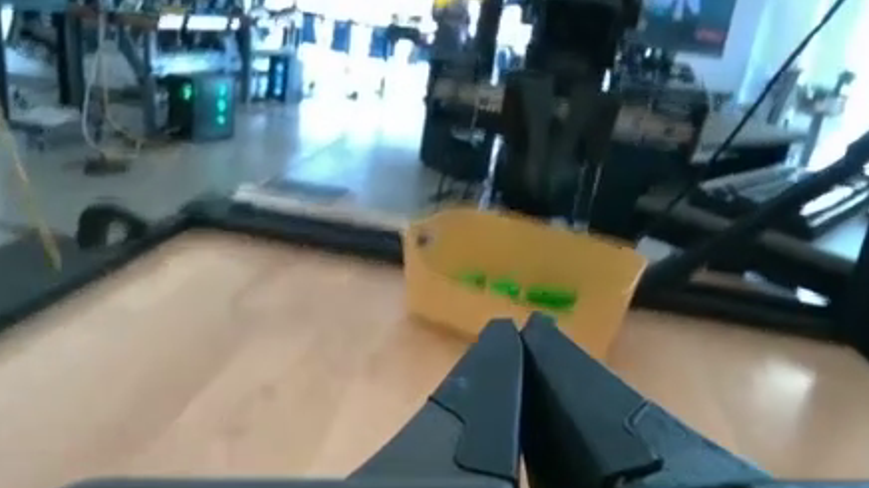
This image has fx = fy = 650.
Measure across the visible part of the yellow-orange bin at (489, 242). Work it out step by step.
Real size: about 18.8 cm
Opposite edges: (406, 261), (630, 299)
Apparent size = sqrt((630 - 406)^2 + (299 - 261)^2) = 227 px
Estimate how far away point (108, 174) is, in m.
3.716
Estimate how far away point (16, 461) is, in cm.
35.6
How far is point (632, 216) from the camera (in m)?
0.917
